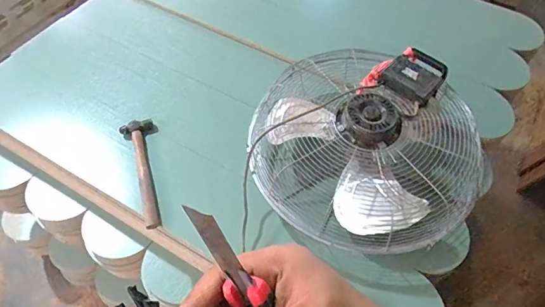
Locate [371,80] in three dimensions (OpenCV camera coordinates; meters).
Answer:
(0.210, -0.155, 0.886)

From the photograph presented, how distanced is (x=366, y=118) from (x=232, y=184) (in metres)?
0.369

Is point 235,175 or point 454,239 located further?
point 235,175

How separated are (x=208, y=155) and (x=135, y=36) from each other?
43.5 cm

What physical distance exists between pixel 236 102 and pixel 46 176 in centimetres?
51.4

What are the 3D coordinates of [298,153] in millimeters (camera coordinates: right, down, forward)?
(61, -1, 968)

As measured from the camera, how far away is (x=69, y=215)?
40.05 inches

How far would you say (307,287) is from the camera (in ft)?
0.813

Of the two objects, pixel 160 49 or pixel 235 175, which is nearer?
pixel 235 175

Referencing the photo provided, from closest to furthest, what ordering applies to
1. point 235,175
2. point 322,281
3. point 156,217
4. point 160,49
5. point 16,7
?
point 322,281 → point 156,217 → point 235,175 → point 160,49 → point 16,7

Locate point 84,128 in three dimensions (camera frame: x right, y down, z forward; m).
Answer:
(-0.474, -0.063, 1.046)

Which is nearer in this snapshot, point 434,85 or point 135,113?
point 434,85

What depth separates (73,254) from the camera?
1.172 meters

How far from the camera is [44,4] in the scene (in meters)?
1.845

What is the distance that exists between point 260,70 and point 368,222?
0.578 meters

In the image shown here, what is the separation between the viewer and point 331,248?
0.839 m

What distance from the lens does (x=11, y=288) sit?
1.486 m

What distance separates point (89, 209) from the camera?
1.021 metres

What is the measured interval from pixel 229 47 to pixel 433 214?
73.9 cm

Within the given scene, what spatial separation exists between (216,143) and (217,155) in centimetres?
3.1

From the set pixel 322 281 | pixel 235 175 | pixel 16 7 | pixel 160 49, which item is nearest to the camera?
pixel 322 281

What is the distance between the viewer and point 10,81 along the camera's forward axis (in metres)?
1.073

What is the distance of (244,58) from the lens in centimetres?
120.0
